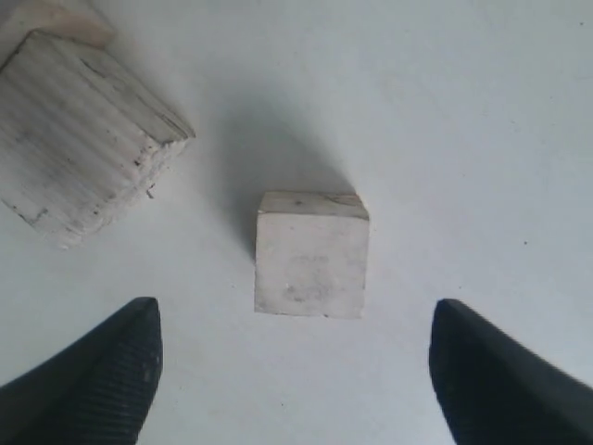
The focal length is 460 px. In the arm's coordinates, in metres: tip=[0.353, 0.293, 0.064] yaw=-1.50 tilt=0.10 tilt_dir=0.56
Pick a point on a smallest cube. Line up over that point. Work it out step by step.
Smallest cube: pixel (311, 250)
Where the gripper would land: (297, 264)
Gap right in the image: about 0.004 m
Gap up in the image: about 0.006 m
Image right, in the arm's axes = (cos(yaw), sin(yaw)) = (cos(-1.50), sin(-1.50)) = (0.071, -0.997)
Image up, in the arm's axes = (-sin(yaw), cos(yaw)) = (0.997, 0.071)
Move = gap right * image right + gap up * image up = 0.004 * (0.071, -0.997) + 0.006 * (0.997, 0.071) = (0.006, -0.004) m
Goal = tip + move = (0.353, 0.293) + (0.006, -0.004) = (0.359, 0.289) m
Distance to move = sqrt(0.006^2 + (-0.004)^2) = 0.007 m
Lined up before the move (within 0.02 m)? 0.007 < 0.02, so yes
